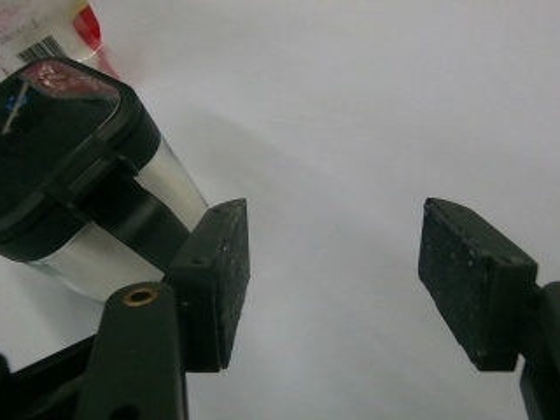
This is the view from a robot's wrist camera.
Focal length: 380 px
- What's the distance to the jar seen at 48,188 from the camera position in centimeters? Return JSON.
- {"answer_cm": 12.5}
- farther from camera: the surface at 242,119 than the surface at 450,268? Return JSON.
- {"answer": true}
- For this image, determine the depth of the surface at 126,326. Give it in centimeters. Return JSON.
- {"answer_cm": 6.3}
